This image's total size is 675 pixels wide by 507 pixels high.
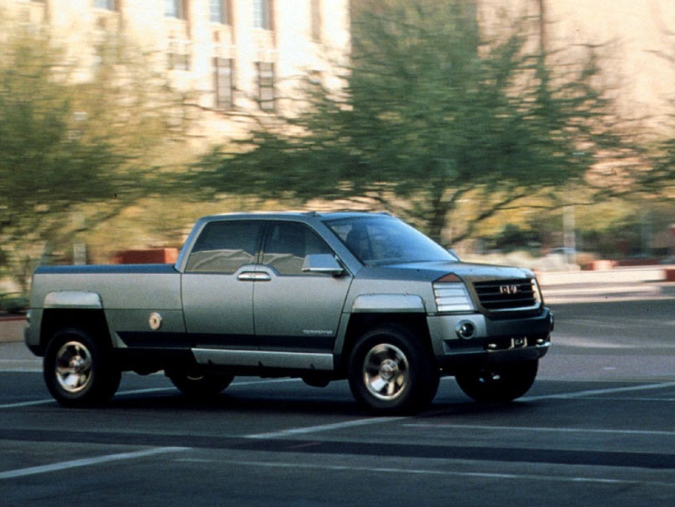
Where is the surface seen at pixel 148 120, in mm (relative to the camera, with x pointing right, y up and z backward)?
(-4054, 2848, -31755)

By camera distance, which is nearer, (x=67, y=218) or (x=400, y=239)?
(x=400, y=239)

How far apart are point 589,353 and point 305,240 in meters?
8.36

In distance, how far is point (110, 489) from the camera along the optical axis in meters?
9.72

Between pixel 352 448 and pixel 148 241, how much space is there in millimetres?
25200

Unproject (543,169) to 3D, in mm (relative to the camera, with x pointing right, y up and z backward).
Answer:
(4061, 1649, -29096)

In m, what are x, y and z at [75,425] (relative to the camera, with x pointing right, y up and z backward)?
(-2.43, -1.59, -13.73)

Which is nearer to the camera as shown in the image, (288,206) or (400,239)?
(400,239)

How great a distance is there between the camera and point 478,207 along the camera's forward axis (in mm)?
32216

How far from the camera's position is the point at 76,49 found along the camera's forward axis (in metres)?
32.1

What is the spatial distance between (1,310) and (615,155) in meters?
13.4

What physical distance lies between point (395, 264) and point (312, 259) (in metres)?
0.82

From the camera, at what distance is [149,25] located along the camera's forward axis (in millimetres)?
43161

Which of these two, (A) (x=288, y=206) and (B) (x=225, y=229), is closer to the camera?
(B) (x=225, y=229)

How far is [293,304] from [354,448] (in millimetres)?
2847

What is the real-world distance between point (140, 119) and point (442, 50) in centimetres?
670

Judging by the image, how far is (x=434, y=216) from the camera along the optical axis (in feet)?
100

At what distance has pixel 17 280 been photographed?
31.6 m

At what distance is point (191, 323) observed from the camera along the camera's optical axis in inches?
578

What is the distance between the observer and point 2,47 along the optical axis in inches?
1206

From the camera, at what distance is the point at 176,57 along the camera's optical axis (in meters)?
35.4
